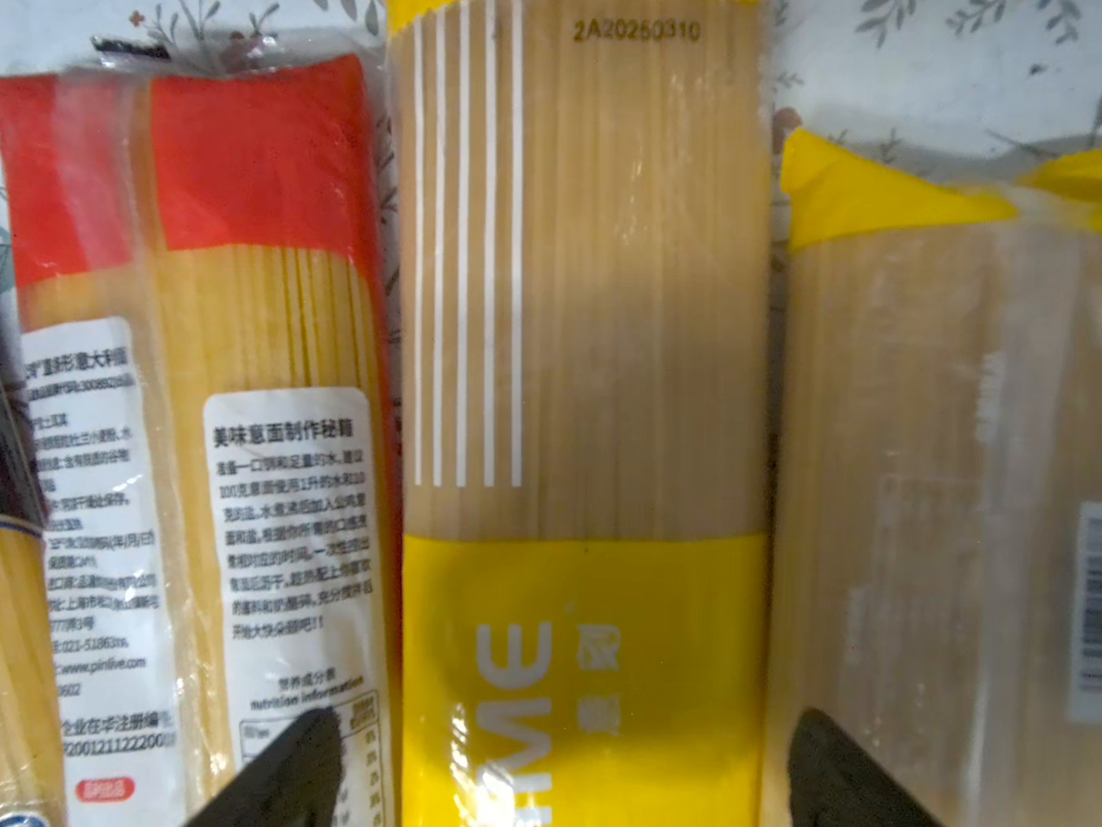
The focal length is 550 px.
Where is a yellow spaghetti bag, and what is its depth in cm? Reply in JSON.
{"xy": [584, 148], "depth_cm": 11.5}
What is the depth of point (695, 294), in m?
0.116
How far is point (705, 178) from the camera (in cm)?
11.6
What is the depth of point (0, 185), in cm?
15.4
